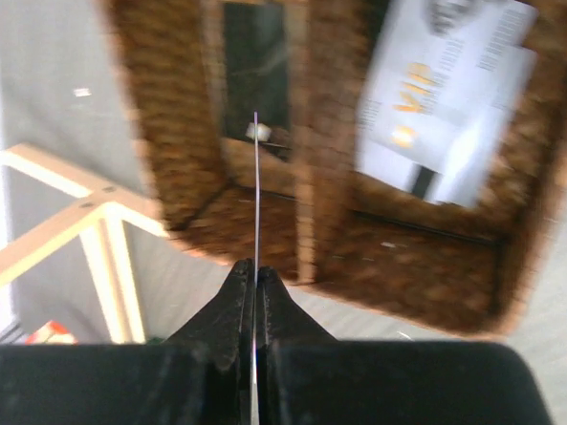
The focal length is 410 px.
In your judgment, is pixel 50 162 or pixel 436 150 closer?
pixel 436 150

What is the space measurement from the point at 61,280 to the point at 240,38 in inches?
19.14

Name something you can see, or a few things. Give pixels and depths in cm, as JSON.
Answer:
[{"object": "thin card", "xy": [255, 187], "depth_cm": 29.2}, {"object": "brown wicker basket", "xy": [323, 111], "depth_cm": 18.0}]

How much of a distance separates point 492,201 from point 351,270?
3.39 inches

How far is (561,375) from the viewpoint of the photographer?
0.271 metres

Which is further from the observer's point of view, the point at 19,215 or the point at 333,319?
the point at 19,215

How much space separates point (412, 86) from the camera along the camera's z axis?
212 mm

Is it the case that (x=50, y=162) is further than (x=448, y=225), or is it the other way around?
(x=50, y=162)

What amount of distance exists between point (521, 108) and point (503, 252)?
0.257 ft

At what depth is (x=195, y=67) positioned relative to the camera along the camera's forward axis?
243 mm

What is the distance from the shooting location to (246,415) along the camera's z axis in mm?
59

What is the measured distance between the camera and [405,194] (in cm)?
24.9

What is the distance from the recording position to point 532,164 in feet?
0.687

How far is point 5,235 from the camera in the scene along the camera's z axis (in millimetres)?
579

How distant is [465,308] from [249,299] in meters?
0.134

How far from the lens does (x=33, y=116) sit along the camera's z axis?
0.387m

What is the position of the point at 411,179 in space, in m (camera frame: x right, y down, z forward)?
(0.074, -0.019, 0.242)

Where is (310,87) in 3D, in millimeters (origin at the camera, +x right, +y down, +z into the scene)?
(10, -49, 162)
